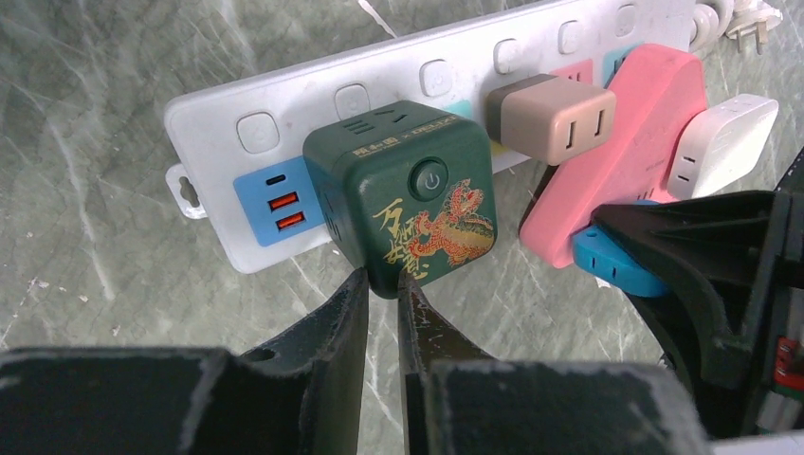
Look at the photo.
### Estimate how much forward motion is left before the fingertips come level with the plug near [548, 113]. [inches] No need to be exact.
around 3 in

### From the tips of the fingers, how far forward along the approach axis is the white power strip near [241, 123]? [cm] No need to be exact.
around 6 cm

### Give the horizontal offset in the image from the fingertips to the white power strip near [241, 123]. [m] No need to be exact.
left: 0.06 m

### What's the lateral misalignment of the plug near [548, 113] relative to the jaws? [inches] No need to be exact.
right: 3 in

